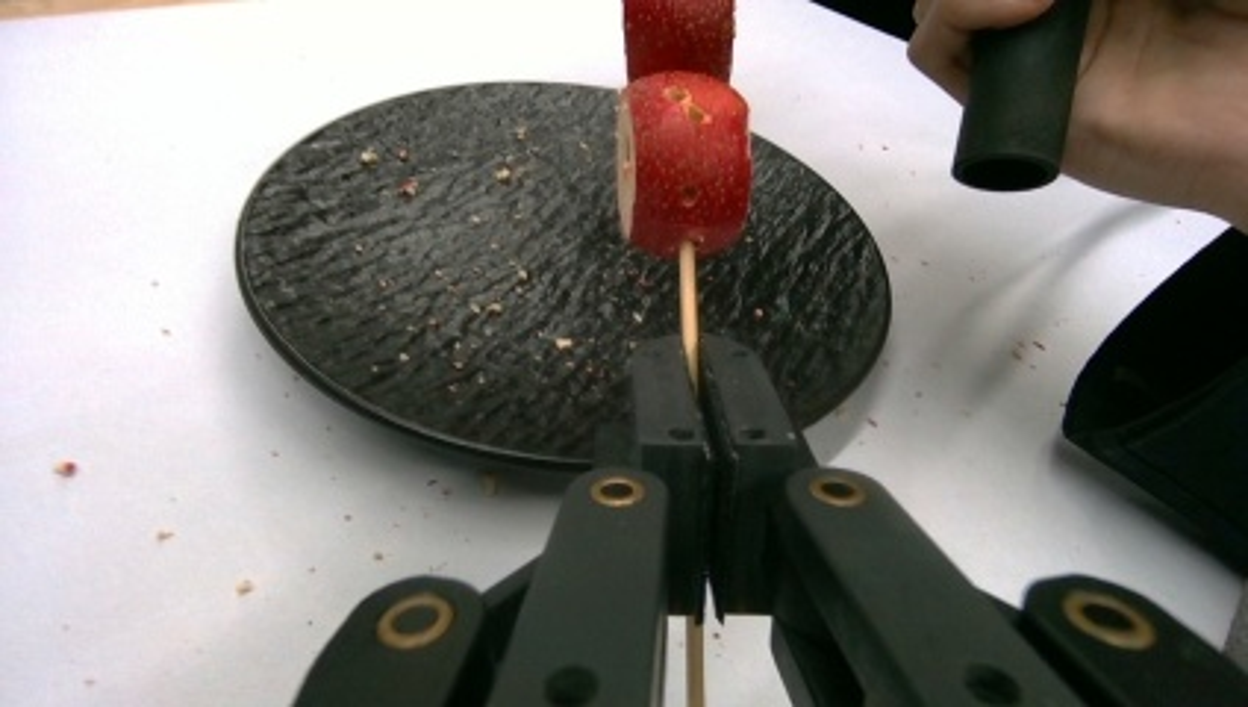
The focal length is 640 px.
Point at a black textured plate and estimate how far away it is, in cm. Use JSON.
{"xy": [451, 293], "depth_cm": 19.7}
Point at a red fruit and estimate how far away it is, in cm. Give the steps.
Position in the image: (678, 30)
Opposite edges: (625, 41), (731, 41)
Span in pixels = 731 - 625 = 106 px
Physical span: about 1.8 cm
Depth = focal length * physical span / span in pixels = 640 * 1.8 / 106 = 10.9 cm
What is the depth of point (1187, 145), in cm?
14.3
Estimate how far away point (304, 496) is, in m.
0.154
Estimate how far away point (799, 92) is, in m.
0.385
